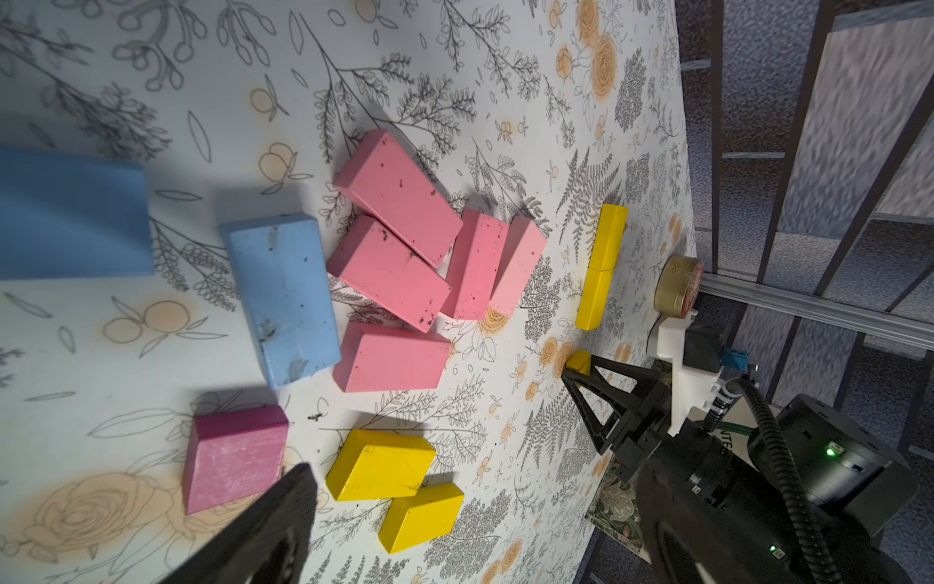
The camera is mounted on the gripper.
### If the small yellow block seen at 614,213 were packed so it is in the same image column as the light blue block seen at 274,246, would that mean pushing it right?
no

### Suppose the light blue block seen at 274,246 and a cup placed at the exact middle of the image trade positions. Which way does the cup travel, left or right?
left

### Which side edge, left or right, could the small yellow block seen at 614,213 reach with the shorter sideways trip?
right

